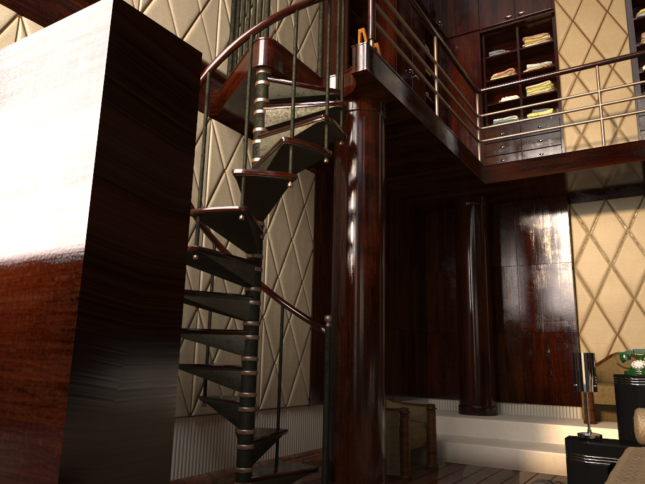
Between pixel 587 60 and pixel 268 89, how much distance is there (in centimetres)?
369

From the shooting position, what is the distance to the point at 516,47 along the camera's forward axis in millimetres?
6027

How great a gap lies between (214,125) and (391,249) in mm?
2103

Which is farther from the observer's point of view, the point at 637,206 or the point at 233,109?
the point at 637,206

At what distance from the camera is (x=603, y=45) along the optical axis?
5187mm

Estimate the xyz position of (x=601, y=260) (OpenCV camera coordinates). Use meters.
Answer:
(2.42, 0.16, 4.84)

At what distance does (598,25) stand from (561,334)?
2912mm

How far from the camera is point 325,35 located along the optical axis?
467cm

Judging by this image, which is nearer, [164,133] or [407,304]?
[164,133]

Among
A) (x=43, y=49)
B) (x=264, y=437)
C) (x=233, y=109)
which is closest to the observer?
(x=43, y=49)

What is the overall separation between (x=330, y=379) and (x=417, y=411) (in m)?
1.26

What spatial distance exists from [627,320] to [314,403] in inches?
107

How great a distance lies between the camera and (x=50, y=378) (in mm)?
1204

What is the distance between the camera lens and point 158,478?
1.34 m

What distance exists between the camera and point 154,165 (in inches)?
55.9

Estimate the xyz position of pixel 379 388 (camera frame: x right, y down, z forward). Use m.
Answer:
(0.30, 0.78, 2.97)

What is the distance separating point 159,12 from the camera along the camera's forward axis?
3149 mm

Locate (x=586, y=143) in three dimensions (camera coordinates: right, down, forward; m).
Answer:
(2.41, -0.90, 5.10)

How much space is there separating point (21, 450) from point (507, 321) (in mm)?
4527

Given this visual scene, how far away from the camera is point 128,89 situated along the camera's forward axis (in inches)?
54.0

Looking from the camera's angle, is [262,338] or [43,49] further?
[262,338]

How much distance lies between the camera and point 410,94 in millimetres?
3468

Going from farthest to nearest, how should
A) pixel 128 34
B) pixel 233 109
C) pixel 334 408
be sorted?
pixel 233 109, pixel 334 408, pixel 128 34
